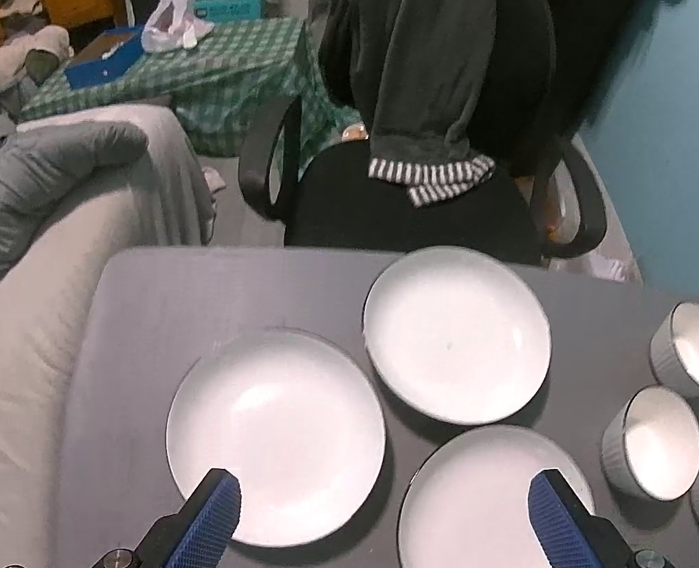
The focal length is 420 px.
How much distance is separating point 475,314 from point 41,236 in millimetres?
838

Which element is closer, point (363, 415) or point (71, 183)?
point (363, 415)

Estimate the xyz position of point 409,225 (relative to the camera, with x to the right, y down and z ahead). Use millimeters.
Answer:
(100, -100, 704)

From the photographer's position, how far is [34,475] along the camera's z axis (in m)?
0.473

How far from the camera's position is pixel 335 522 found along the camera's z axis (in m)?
0.261

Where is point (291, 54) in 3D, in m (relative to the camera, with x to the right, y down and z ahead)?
(-0.194, -0.744, 1.193)

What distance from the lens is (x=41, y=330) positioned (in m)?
0.596

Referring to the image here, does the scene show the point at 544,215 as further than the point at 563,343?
Yes

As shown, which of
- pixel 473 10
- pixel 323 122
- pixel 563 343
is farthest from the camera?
pixel 323 122

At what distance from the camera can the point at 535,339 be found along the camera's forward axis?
339 millimetres

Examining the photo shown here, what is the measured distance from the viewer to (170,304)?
0.370 m

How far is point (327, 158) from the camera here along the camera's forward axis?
30.54 inches

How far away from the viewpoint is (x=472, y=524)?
0.898 feet

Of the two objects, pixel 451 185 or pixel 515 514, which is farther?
pixel 451 185

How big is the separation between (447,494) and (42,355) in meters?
0.683

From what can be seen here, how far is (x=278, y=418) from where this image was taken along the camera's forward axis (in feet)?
1.038

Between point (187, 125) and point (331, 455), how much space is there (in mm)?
1311

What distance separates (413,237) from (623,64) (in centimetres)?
74.4

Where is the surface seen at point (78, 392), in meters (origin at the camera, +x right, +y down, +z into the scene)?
(-0.254, 0.089, 0.318)

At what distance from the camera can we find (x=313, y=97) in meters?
1.280

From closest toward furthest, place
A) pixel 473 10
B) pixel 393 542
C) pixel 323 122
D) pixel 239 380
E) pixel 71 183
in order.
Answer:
pixel 393 542, pixel 239 380, pixel 473 10, pixel 71 183, pixel 323 122

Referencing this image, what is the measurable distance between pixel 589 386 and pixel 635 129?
2.507 feet

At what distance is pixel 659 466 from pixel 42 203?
41.13 inches
